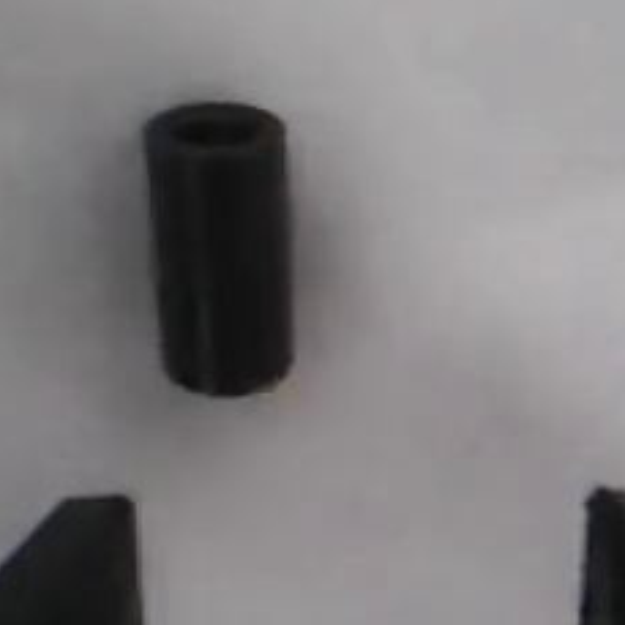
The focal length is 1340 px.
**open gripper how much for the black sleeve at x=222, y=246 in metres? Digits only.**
0.018

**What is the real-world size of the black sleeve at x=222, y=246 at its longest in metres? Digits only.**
0.040

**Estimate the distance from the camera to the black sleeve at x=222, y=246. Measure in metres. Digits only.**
0.171

